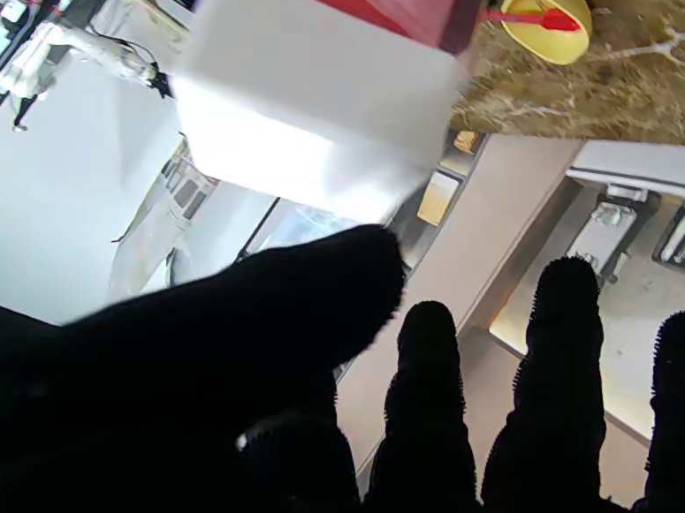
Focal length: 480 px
* **d_depth(the point at x=519, y=190, the point at x=618, y=244):** 0.174 m
* **viewer distance to the point at x=418, y=220:** 0.993 m
* **the point at x=79, y=179 depth (from camera):** 3.172 m
